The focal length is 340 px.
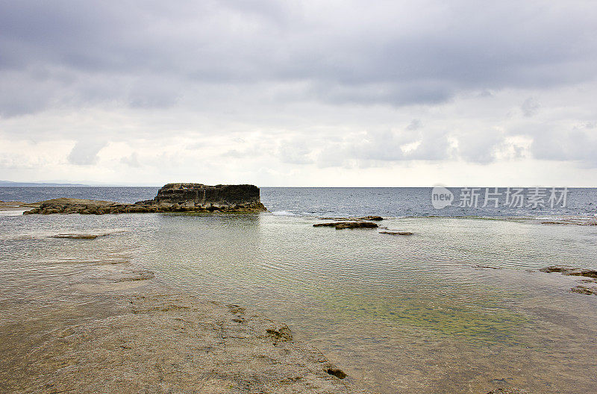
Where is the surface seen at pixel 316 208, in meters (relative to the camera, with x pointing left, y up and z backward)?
(-3.78, -2.49, -72.56)

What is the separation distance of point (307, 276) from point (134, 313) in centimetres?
662

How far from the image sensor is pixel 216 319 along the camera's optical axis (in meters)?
7.98

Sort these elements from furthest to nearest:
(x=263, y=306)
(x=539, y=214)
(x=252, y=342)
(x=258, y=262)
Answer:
(x=539, y=214), (x=258, y=262), (x=263, y=306), (x=252, y=342)

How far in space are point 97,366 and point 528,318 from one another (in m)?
9.99

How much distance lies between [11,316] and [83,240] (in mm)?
15408

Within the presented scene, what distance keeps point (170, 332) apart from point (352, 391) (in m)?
3.93

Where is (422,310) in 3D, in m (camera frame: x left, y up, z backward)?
(-3.47, -3.18, -9.41)

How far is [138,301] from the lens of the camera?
9203 mm

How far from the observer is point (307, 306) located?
9.53m

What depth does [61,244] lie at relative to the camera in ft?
65.1

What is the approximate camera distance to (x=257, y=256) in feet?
57.4

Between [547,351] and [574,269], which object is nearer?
[547,351]

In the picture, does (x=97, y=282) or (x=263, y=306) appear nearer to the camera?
(x=263, y=306)

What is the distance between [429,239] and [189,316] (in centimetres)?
2110

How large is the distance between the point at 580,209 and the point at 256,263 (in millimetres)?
77064

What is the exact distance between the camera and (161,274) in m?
12.9

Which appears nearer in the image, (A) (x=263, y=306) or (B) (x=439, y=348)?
(B) (x=439, y=348)

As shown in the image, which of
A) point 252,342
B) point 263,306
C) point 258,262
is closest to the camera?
point 252,342

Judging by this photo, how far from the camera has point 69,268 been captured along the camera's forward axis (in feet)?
44.3

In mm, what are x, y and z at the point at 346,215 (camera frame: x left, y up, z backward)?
(-7818, -2970, -54688)

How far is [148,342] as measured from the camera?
637cm

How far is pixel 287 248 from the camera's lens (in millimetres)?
20453
